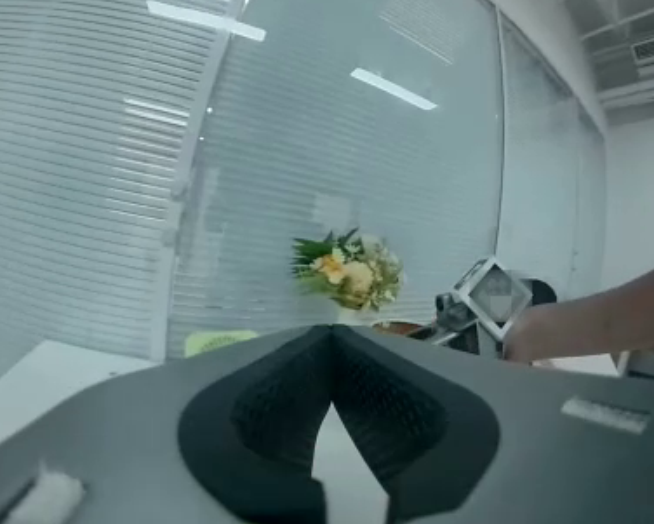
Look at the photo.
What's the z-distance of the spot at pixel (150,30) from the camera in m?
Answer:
Maybe 0.371 metres.
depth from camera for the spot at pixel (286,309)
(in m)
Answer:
I'd say 0.634 metres.
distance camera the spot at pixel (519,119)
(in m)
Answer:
Approximately 0.908 metres.
